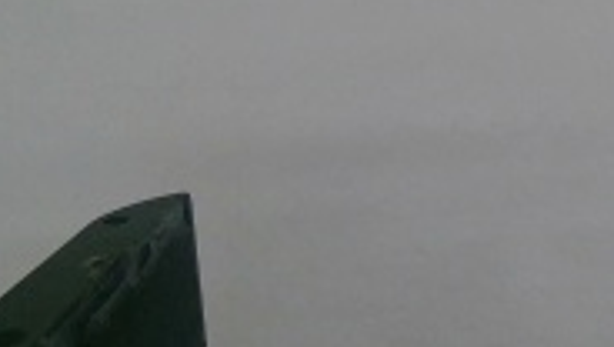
Question: Is the spot at pixel x=238, y=5 less than 0.42 m out from the lens?
Answer: yep

Question: Compute the norm of the vector from the spot at pixel x=205, y=235 to the spot at pixel x=368, y=308. (in m) Just the number.
Answer: 0.038

Question: Between the spot at pixel x=61, y=35 and the spot at pixel x=211, y=281, how far is it, in m? Just the number.
Answer: 0.084

Question: Work out how far the spot at pixel x=215, y=285 is from the spot at pixel x=592, y=135. (in m) Just the number.
Answer: 0.096

Question: camera to the spot at pixel x=61, y=35 distance pls
(in m) Just the number.
Answer: 0.195

Question: Please tell me the depth of the spot at pixel x=368, y=308 as seen from the camera. (in m) Just the number.
Answer: 0.142

